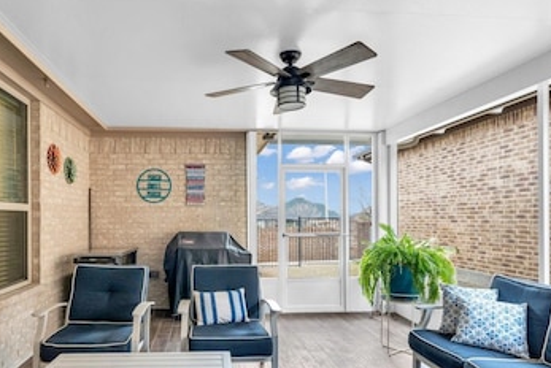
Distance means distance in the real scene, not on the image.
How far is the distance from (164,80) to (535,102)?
329 cm

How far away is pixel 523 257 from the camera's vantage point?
4013 millimetres

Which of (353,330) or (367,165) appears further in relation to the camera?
(367,165)

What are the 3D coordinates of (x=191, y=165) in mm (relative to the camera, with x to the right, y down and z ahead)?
(-1224, -243, 5880)

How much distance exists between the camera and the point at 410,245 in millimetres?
4213

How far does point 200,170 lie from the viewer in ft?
19.3

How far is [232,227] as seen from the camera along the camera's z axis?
5.90 metres

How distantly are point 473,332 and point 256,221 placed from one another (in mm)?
3354

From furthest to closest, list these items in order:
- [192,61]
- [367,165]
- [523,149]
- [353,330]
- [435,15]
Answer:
[367,165] > [353,330] > [523,149] > [192,61] > [435,15]

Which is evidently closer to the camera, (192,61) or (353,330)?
(192,61)

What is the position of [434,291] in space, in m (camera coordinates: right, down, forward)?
(1.47, 1.03, 4.05)

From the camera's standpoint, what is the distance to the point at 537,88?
3.76 metres

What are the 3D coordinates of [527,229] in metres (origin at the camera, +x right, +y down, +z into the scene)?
(2.21, 0.43, 3.98)

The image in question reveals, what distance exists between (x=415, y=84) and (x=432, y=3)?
5.20 feet

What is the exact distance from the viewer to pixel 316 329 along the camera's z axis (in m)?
4.98

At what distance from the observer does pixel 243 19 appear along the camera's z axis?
2.72 m

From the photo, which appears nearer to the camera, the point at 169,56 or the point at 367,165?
the point at 169,56

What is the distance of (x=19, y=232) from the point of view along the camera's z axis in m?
3.73

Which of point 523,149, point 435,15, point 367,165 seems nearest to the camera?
point 435,15

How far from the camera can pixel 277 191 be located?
595 cm

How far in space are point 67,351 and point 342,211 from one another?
13.8ft

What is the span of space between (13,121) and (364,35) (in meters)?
3.14

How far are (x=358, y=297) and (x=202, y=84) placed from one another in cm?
374
